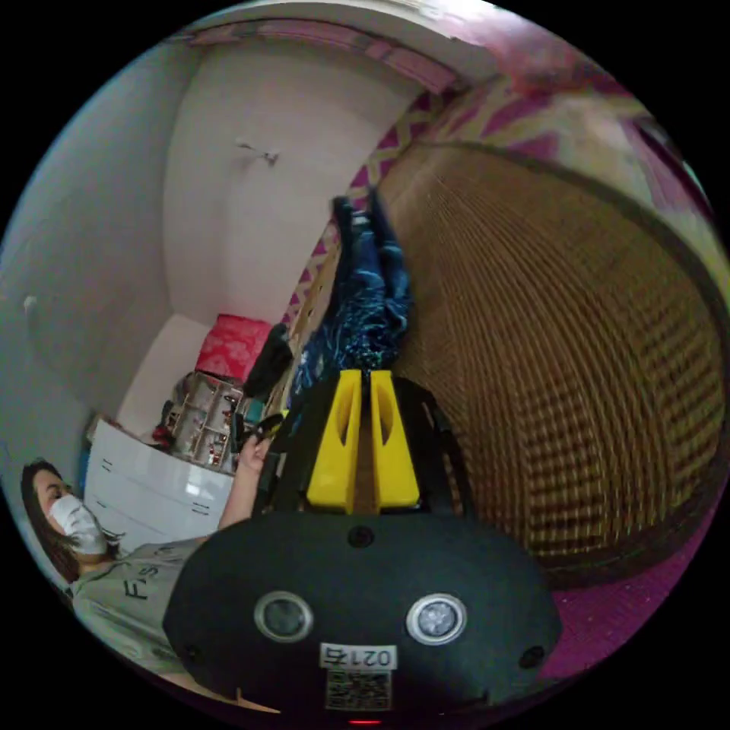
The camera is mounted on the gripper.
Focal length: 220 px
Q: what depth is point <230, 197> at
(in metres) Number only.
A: 1.34
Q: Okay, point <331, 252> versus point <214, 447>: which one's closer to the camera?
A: point <331, 252>
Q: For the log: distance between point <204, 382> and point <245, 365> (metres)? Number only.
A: 0.76
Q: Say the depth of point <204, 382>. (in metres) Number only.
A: 2.63
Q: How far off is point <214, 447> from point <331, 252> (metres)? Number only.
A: 2.82
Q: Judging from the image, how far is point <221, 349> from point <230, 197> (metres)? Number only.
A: 1.96
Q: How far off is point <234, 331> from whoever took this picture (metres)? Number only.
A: 2.73
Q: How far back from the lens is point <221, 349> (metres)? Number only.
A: 2.60
